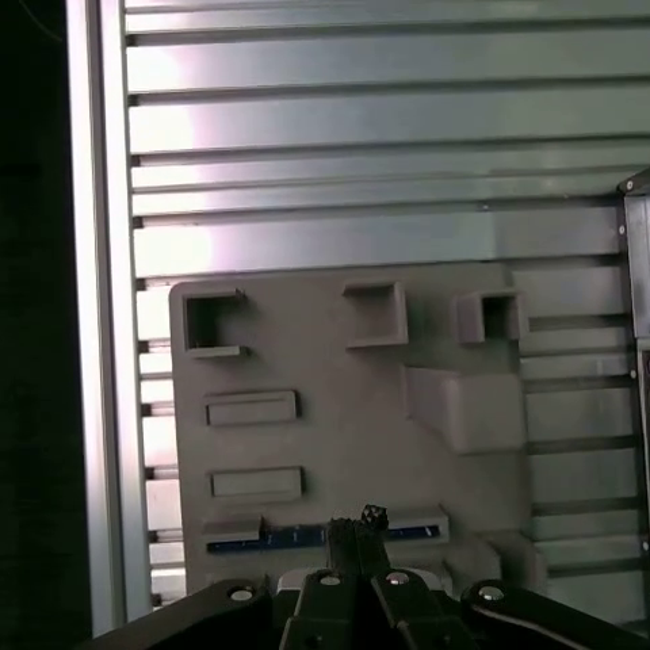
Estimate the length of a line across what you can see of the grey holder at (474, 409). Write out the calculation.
True size ≈ 2.9 cm
Opposite edges: (463, 375), (463, 454)
Apparent size = 454 - 375 = 79 px
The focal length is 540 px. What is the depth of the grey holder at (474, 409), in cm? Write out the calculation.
Distance = focal length · true size / apparent size = 540 · 2.9 / 79 = 19.8 cm
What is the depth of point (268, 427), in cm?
33.2
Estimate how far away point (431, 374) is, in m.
0.252
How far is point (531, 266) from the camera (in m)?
0.348
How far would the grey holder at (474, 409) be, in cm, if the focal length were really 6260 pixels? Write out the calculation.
Distance = focal length · true size / apparent size = 6260 · 2.9 / 79 = 229.8 cm
